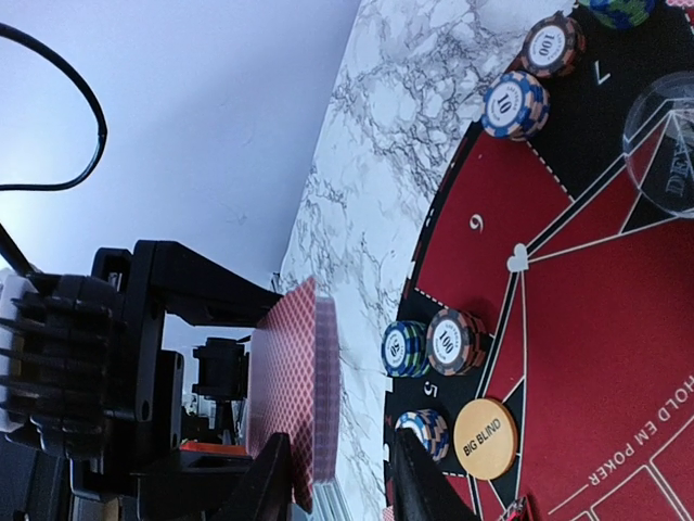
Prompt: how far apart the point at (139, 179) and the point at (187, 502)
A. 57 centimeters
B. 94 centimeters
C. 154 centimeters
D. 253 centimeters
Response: A. 57 centimeters

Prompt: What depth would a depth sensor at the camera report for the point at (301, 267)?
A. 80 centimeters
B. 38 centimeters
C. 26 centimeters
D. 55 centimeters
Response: D. 55 centimeters

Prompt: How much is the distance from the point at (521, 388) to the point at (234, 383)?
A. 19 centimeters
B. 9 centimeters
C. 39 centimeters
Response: C. 39 centimeters

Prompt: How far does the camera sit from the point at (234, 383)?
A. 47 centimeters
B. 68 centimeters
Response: A. 47 centimeters

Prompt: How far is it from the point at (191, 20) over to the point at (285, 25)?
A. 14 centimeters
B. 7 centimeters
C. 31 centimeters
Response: A. 14 centimeters

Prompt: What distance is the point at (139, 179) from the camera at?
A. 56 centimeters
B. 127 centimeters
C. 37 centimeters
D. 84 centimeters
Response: A. 56 centimeters

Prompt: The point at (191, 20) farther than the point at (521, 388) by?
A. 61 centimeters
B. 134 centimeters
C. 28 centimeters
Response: C. 28 centimeters

